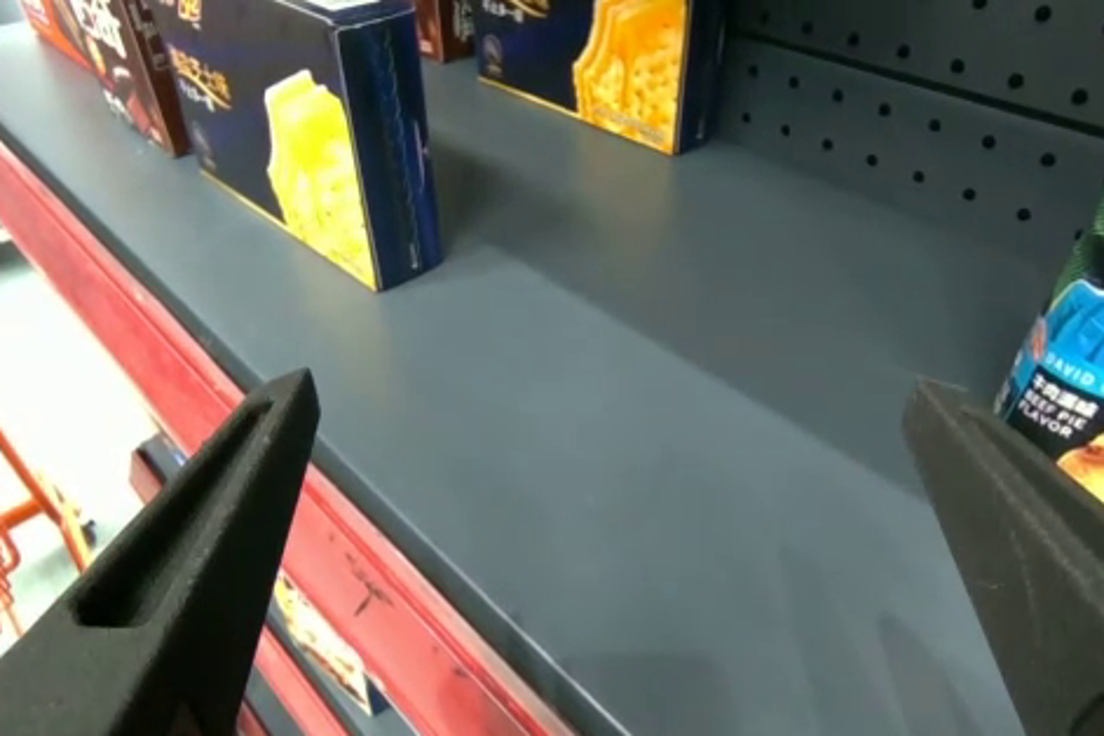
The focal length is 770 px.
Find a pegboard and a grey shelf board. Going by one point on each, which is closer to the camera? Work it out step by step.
Pegboard: pixel (952, 160), depth ≈ 37.0 cm
Grey shelf board: pixel (615, 397), depth ≈ 29.0 cm
Depths: 29.0 < 37.0
Answer: grey shelf board
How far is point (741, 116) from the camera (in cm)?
42.8
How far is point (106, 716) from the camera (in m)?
0.065
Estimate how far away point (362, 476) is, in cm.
26.2
